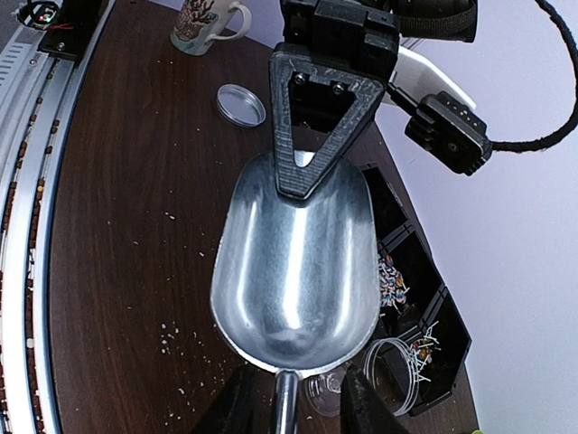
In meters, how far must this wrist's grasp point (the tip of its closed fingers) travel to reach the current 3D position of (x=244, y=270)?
0.04

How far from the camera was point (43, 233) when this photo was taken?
213mm

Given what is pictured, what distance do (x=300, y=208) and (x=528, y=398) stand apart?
2.296 ft

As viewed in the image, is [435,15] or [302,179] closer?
[302,179]

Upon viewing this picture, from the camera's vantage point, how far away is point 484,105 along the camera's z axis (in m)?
0.60

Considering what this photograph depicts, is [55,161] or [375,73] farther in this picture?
[55,161]

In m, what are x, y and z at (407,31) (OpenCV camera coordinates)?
(0.087, -0.139, 0.193)

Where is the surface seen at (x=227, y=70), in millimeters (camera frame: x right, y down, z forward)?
(-119, -256, 498)

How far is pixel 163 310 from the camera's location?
25.9cm

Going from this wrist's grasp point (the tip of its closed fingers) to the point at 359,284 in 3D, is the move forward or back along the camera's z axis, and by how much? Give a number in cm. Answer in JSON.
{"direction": "forward", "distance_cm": 1.7}

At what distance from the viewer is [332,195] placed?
0.14 m

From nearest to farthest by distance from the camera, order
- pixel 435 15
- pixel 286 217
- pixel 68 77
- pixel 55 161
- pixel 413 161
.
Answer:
pixel 286 217 → pixel 435 15 → pixel 55 161 → pixel 68 77 → pixel 413 161

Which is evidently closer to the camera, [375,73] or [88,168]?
[375,73]

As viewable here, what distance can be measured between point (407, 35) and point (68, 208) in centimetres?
33.4

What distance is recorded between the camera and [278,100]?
14.9 centimetres

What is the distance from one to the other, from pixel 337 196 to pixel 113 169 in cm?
26.4

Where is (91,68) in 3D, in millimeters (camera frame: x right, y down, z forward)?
(-272, -197, 318)

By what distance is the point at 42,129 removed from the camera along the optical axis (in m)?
0.25

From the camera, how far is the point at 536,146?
150 millimetres

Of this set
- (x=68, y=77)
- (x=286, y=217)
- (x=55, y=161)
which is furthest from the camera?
(x=68, y=77)

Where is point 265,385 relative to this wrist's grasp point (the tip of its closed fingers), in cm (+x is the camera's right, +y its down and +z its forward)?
(-3.0, 12.2, 19.1)

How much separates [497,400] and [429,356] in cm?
27.6

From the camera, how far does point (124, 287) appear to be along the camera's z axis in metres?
0.24

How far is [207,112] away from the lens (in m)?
0.42

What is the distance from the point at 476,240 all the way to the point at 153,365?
0.65 m

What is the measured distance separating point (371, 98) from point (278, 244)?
8.9 centimetres

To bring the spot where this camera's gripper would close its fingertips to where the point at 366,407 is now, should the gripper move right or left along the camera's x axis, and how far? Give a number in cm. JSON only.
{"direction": "right", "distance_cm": 1.7}
